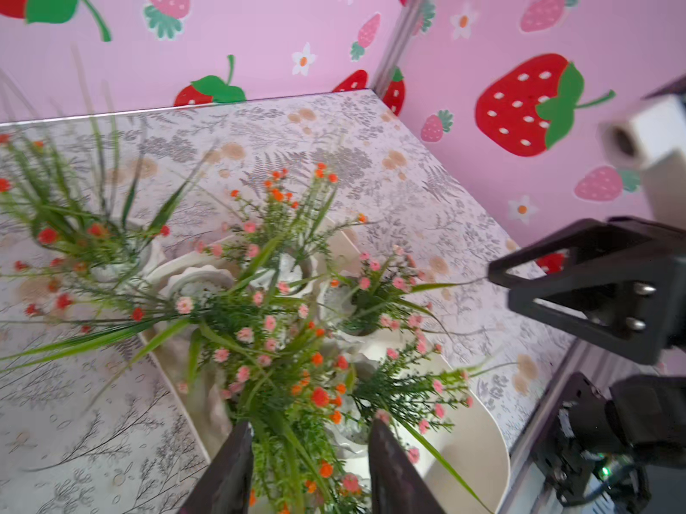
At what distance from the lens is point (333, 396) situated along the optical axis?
0.20 metres

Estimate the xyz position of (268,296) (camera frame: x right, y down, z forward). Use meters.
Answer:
(-0.057, 0.028, 0.213)

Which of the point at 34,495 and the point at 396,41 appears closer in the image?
the point at 34,495

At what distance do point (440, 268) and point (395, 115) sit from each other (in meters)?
0.48

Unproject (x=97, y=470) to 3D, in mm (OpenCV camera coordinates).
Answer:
(-217, 177, 226)

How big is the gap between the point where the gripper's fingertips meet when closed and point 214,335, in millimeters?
123

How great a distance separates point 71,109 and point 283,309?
46.7 centimetres

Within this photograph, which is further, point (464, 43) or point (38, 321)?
point (464, 43)

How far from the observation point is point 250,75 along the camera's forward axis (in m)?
0.56

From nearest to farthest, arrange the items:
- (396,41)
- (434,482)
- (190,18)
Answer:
(434,482) → (190,18) → (396,41)

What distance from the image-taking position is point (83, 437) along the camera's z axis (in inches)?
9.16

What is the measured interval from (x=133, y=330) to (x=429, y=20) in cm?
81.6

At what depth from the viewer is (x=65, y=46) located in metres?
0.35

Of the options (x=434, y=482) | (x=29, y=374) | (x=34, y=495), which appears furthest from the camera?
(x=434, y=482)

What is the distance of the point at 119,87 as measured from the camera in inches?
16.61

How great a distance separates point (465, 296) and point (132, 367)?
1.592ft

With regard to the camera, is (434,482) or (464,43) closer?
(434,482)

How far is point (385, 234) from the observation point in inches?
20.19

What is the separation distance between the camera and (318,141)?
58.1 centimetres

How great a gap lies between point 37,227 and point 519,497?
1.818ft

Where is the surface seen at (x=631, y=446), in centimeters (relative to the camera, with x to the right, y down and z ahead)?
(34.5, 21.5, 37.6)

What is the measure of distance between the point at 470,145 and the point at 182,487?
0.77 m

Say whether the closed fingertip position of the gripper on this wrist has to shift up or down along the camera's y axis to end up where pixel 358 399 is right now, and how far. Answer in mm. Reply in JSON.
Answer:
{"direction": "down", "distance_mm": 66}

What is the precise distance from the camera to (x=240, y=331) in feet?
0.64

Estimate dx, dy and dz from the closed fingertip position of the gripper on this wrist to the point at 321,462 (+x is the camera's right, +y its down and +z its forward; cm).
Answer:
(-0.5, 7.5, 9.4)

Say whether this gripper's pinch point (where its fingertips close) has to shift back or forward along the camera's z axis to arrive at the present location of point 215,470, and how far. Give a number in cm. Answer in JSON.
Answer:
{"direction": "back", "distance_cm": 2.7}

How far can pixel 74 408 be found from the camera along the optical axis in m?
0.24
